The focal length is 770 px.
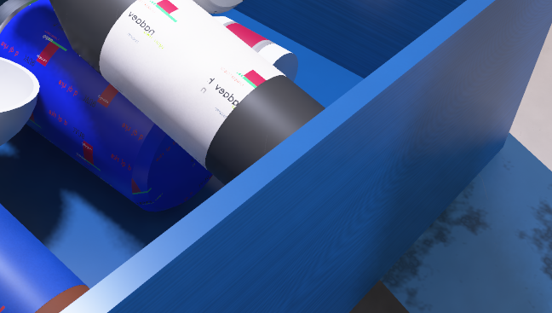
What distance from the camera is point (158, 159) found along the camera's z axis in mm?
419

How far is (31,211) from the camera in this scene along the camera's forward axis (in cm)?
45.7

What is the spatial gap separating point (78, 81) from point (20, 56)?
4.7 centimetres

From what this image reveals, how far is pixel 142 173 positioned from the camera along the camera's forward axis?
0.417 meters

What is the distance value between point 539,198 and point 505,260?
66 mm

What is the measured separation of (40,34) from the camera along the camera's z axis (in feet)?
1.488

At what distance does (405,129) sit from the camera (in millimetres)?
346

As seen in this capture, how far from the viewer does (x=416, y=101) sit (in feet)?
1.111

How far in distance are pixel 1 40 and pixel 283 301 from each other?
25.2cm

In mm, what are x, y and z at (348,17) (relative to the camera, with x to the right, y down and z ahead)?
(54, -102, 562)

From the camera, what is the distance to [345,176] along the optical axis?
31.3cm

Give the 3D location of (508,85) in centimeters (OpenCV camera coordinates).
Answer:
(14.1, -4.3, 46.4)

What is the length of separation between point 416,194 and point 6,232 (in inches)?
8.38

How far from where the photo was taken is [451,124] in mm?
402

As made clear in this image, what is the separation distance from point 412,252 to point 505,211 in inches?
3.07

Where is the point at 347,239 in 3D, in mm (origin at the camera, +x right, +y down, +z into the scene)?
(33, 39, 357)

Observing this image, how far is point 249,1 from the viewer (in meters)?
0.622
